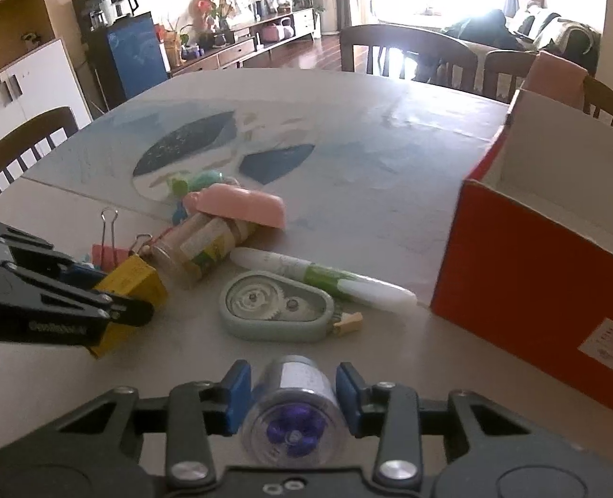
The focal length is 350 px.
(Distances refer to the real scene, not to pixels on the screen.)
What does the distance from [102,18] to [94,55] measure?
291 mm

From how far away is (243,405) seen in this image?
102mm

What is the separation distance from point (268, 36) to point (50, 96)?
2.46 meters

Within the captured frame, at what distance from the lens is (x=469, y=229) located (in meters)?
0.18

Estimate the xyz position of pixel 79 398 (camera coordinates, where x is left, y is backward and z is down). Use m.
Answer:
(0.175, -0.213, 0.111)

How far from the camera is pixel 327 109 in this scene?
1.691ft

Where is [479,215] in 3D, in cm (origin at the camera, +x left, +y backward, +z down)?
(-9.0, -17.1, -1.9)

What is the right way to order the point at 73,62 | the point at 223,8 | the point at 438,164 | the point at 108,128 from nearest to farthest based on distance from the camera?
the point at 438,164, the point at 108,128, the point at 73,62, the point at 223,8

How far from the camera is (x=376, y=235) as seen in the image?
31.0cm

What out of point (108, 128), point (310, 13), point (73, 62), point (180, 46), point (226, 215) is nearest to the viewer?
point (226, 215)

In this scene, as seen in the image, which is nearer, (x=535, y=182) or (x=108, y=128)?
(x=535, y=182)

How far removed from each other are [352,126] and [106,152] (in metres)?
0.40

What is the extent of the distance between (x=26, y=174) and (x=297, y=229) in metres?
0.62

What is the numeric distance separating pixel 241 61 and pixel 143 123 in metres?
2.98

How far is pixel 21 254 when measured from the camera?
0.582 ft

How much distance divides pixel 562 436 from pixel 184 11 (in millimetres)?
3486

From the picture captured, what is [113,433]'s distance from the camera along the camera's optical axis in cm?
6.0

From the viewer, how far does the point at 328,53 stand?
359.9 cm

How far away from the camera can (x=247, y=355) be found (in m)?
0.23

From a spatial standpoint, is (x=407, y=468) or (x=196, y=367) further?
(x=196, y=367)

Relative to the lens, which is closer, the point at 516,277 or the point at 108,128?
the point at 516,277

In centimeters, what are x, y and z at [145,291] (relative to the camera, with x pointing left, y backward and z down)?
(11.0, -22.5, 2.7)

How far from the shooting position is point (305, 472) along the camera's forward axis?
0.05m
